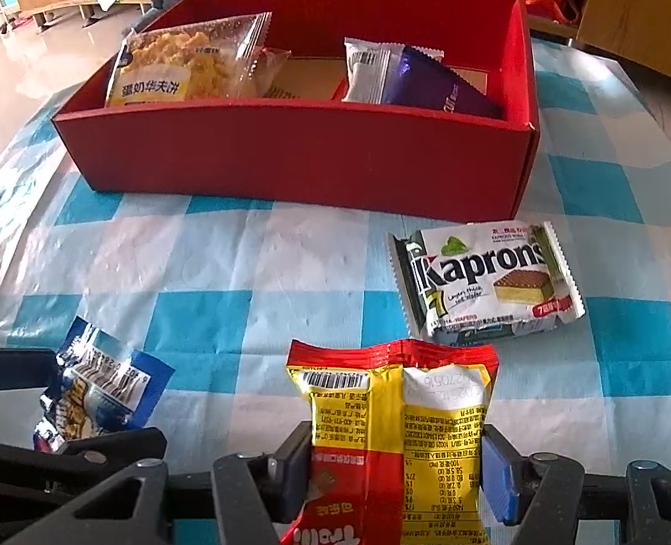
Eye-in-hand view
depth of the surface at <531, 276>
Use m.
0.200 m
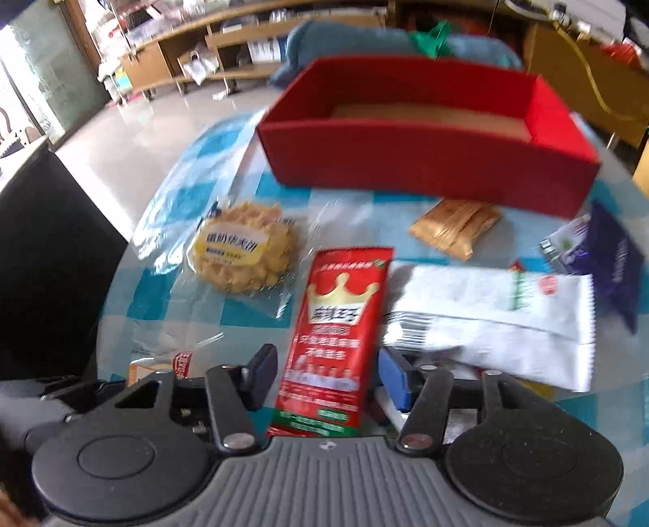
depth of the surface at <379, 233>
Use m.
0.233 m
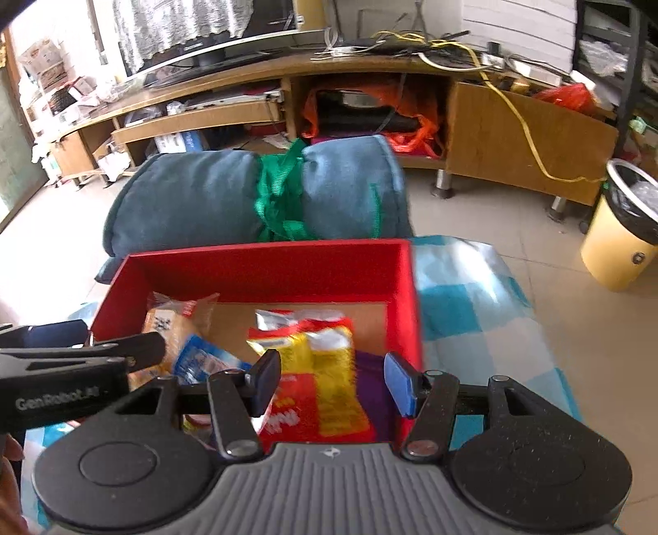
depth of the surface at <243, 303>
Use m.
0.299 m
